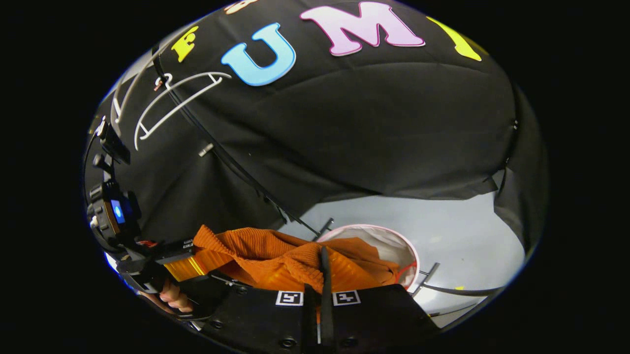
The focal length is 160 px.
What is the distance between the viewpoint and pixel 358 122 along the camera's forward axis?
543mm

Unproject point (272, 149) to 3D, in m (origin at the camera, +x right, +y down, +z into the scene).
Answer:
(-0.243, -0.196, 0.837)

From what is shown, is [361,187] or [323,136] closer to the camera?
[323,136]

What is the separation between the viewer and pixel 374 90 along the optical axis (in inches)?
16.68

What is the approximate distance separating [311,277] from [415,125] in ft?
2.03

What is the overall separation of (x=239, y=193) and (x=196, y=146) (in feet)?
1.65

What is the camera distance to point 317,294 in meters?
0.07

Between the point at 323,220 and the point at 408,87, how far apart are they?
99.2cm

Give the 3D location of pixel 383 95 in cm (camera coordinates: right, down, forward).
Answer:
(22.5, -33.0, 42.6)

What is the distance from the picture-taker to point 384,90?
412 millimetres

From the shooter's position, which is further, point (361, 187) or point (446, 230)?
point (361, 187)

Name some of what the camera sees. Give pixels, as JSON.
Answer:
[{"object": "orange garment", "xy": [256, 253]}]

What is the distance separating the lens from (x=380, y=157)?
638 millimetres

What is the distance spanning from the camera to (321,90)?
47.5cm

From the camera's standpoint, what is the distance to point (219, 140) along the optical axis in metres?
0.77

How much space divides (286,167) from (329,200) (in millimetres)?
401

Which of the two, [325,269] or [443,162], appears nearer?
[325,269]

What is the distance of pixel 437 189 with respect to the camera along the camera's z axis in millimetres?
642
